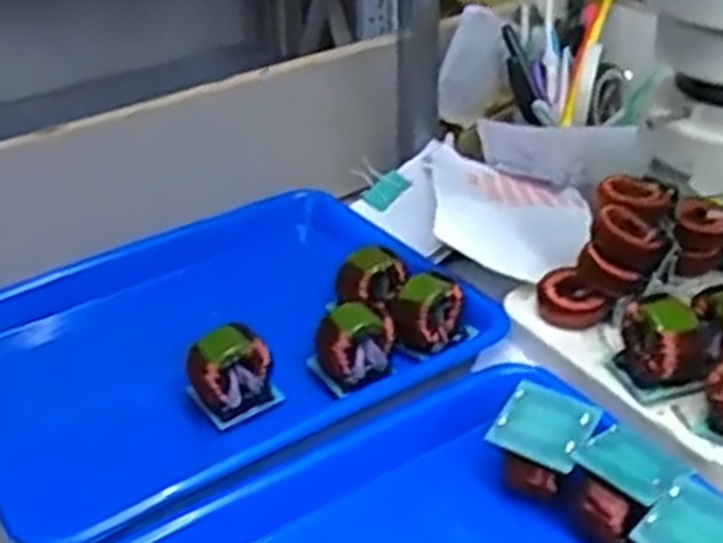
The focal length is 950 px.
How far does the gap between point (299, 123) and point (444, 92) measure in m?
0.137

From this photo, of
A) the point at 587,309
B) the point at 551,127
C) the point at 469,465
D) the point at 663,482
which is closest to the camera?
the point at 663,482

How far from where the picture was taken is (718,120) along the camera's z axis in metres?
0.502

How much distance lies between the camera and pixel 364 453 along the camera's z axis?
53.4cm

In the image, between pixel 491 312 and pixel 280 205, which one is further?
pixel 280 205

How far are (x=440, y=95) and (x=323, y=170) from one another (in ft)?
0.394

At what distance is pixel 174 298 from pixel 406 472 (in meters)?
0.266

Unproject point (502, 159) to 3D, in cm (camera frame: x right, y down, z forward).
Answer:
(11.6, -9.2, 78.7)

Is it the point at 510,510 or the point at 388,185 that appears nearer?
the point at 510,510

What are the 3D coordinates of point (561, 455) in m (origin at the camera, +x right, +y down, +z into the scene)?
(0.102, 0.095, 0.494)

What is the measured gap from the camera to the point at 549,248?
0.657 meters

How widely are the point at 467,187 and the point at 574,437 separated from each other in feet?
0.863

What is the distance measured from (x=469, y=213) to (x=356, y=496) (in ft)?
0.785

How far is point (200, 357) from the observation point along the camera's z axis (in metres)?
0.573

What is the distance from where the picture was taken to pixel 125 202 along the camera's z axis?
28.55 inches

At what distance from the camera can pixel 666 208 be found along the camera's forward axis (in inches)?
25.22

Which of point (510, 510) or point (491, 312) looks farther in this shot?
point (491, 312)

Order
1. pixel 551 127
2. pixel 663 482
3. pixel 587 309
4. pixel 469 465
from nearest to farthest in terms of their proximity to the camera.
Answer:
1. pixel 663 482
2. pixel 469 465
3. pixel 587 309
4. pixel 551 127

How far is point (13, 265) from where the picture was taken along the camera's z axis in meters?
0.711

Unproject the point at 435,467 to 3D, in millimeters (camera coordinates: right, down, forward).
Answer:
(42, 110, 542)

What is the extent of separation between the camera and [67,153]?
0.658 meters

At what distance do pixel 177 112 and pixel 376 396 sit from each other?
0.266 metres

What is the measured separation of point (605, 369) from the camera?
0.582 meters
